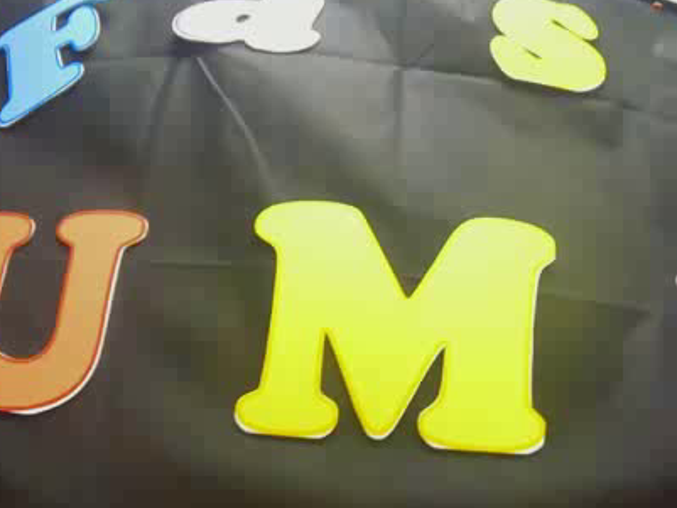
Between the surface at x=615, y=358 and the surface at x=655, y=134, what's closest to the camera?
Answer:
surface at x=615, y=358
Camera distance of the surface at x=659, y=144, in centimeters?
Answer:
77.9
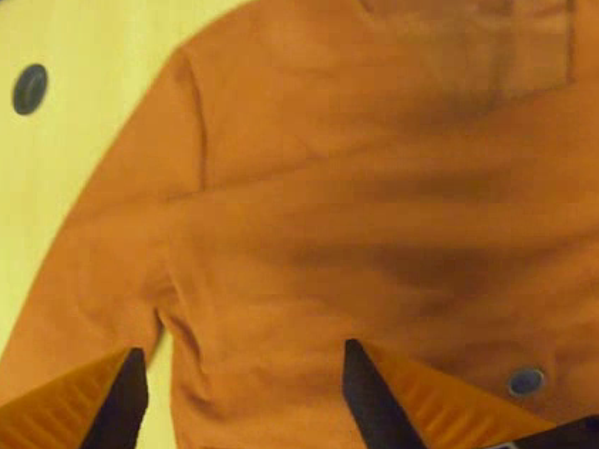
Between the surface at x=188, y=182 and the orange garment located at x=451, y=232, what's closest to the camera?
Answer:
orange garment located at x=451, y=232
Camera distance of the surface at x=447, y=184, in centimeters?
Answer:
23.9
